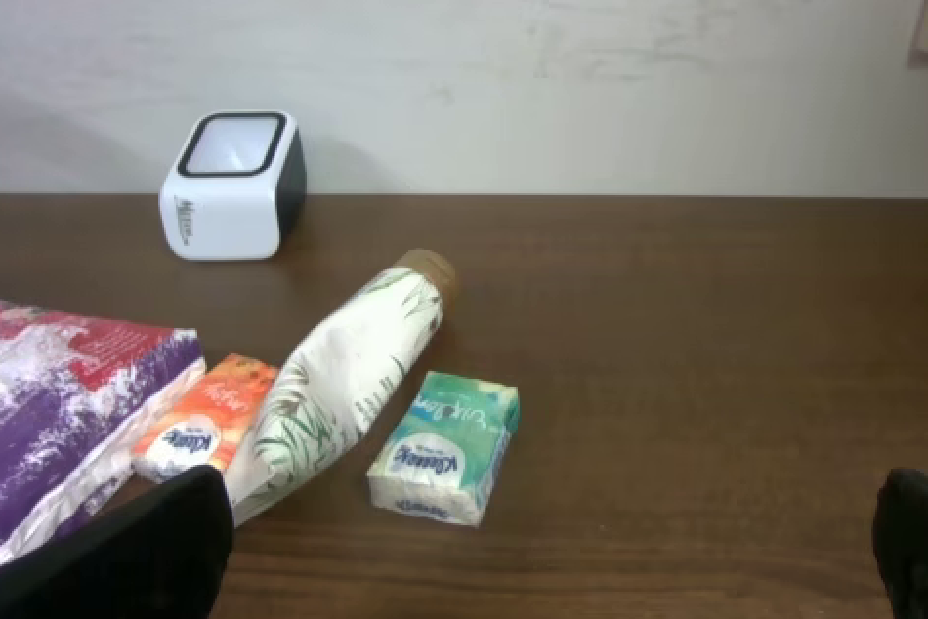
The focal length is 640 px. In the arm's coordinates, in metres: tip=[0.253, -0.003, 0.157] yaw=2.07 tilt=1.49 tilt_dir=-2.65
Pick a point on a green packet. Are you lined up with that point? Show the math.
Green packet: at (438, 461)
Spot straight below the gripper: below the picture
Offset right in the picture ≈ -0.048 m
Offset up in the picture ≈ 0.142 m
Picture right, in the arm's axes = (cos(yaw), sin(yaw)) = (cos(2.07), sin(2.07)) = (-0.479, 0.878)
Picture up, in the arm's axes = (-sin(yaw), cos(yaw)) = (-0.878, -0.479)
Move = offset right × picture right + offset up × picture up = -0.048 × (-0.479, 0.878) + 0.142 × (-0.878, -0.479) = (-0.102, -0.110) m
New position = tip + move = (0.253, -0.003) + (-0.102, -0.110) = (0.151, -0.113) m
Length of the move = √((-0.102)² + (-0.110)²) = 0.150 m
Lined up (within 0.02 m)? 0.150 ≥ 0.02, so no
